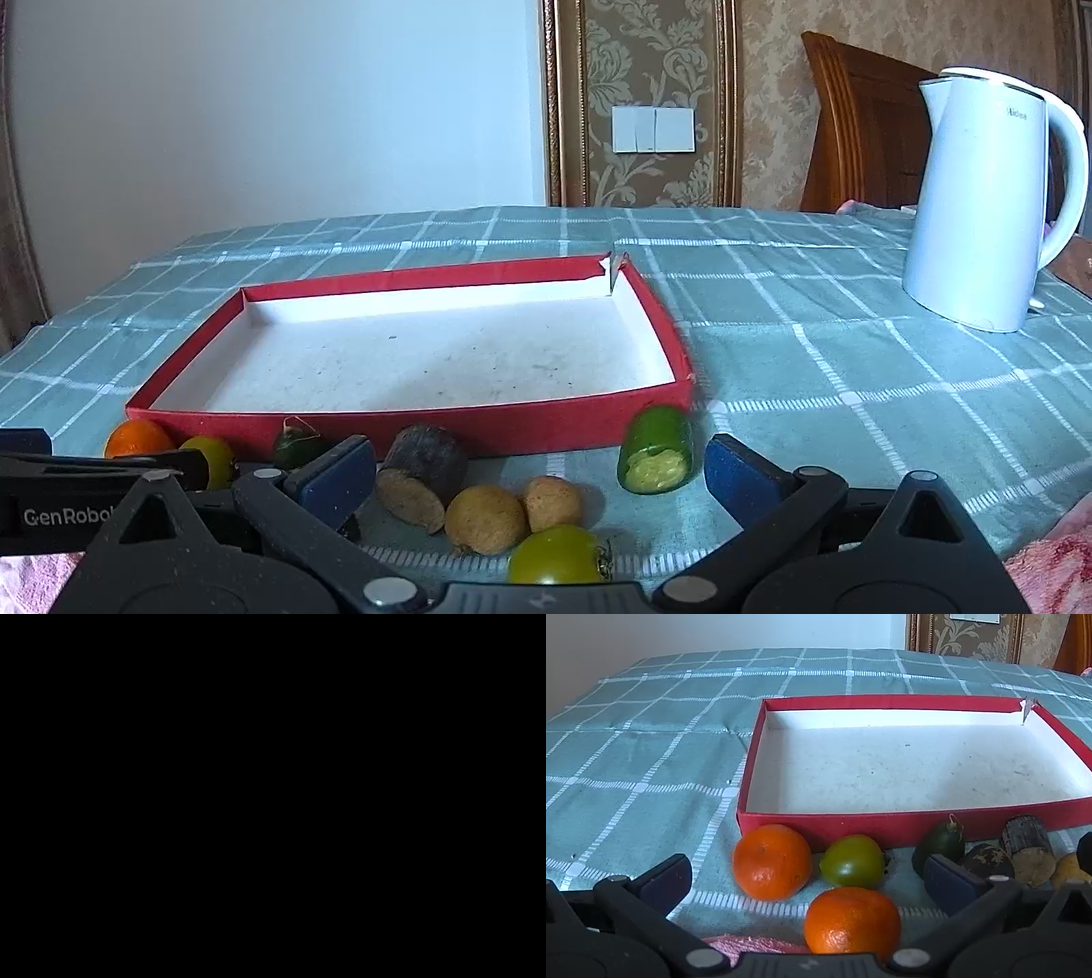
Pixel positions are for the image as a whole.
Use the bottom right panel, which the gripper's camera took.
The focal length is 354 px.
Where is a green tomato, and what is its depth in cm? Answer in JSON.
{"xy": [852, 861], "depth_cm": 18.2}
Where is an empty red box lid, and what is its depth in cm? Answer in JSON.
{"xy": [913, 824], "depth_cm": 20.7}
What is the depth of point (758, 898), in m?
0.180
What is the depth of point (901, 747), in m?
0.331
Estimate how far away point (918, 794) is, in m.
0.270
